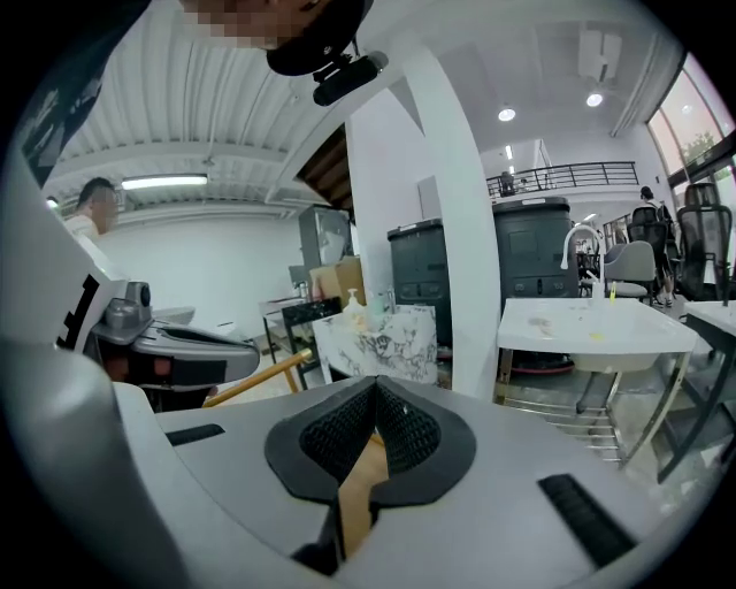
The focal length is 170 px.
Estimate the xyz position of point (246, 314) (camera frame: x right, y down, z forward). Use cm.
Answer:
(-243.2, 38.7, 278.5)

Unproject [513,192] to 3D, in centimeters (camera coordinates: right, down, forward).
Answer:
(423.6, -315.1, 411.9)

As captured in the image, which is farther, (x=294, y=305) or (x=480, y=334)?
(x=294, y=305)

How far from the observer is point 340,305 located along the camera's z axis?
146.6cm

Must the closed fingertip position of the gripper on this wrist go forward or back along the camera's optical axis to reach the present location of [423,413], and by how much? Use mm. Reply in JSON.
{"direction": "back", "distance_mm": 39}

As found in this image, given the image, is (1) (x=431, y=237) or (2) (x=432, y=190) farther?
(2) (x=432, y=190)

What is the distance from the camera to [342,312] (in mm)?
1485

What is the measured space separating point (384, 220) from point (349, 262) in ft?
1.765

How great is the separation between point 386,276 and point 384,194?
81.7 centimetres

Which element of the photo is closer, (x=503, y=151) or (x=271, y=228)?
(x=271, y=228)

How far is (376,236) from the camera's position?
1.487m

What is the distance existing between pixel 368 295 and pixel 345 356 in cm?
82.3

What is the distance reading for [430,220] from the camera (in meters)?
1.070

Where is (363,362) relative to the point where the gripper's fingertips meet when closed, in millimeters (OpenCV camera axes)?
(-41, 202, 507)

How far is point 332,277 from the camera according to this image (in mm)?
1442

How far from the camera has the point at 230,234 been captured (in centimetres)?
256.8

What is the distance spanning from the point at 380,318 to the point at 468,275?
20.39 inches

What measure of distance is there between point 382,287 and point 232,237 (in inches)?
121.66

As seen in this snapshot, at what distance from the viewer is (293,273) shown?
3.354m

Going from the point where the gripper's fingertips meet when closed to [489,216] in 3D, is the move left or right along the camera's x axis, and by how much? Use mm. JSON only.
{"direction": "right", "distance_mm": 490}

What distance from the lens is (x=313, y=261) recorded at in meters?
2.169

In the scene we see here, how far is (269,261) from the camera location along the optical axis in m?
3.110

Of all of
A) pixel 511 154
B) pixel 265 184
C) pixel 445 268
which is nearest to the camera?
pixel 445 268

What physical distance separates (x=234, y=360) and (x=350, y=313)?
692 mm

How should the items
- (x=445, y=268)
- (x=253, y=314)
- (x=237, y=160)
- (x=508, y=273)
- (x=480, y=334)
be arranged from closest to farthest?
(x=480, y=334)
(x=508, y=273)
(x=445, y=268)
(x=237, y=160)
(x=253, y=314)

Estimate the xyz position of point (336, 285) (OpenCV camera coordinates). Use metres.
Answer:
(-0.343, -0.067, 1.437)

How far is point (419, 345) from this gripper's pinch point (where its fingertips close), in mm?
691
